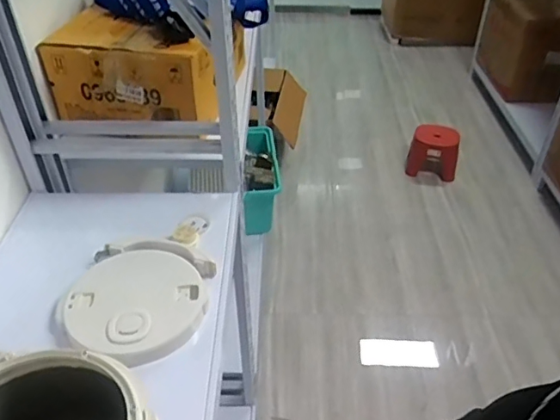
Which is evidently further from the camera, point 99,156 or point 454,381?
point 454,381

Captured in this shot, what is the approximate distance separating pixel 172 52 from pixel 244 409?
3.476ft

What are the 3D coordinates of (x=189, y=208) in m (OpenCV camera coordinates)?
(-0.179, -0.003, 1.052)

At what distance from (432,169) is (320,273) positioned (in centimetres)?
93.4

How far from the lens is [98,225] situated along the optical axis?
0.995 meters

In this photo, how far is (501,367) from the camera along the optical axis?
1959 millimetres

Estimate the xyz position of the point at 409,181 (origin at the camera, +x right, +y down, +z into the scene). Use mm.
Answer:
(665, -148, 2695)

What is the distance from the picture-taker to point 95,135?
1.112 metres

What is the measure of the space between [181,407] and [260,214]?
140.5 cm

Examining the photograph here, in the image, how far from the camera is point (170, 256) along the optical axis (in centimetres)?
88.0

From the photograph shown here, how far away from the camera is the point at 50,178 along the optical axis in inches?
42.84

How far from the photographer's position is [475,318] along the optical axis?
1.990 m

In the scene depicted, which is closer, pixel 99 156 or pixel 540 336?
pixel 99 156

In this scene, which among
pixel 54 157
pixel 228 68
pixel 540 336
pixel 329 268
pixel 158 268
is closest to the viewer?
pixel 158 268

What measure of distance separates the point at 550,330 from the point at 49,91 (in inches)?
71.28

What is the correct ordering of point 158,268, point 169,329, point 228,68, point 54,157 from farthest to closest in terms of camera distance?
point 54,157
point 228,68
point 158,268
point 169,329

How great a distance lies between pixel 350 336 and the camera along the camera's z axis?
2.094m

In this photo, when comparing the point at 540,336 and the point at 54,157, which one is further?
the point at 540,336

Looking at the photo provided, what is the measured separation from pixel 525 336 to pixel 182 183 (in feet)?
4.740

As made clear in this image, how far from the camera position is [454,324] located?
1989 mm

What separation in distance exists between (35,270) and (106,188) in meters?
0.382

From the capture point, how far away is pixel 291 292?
210.0cm

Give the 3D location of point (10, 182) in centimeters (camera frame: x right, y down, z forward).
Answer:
(-50.0, -5.0, 99.4)
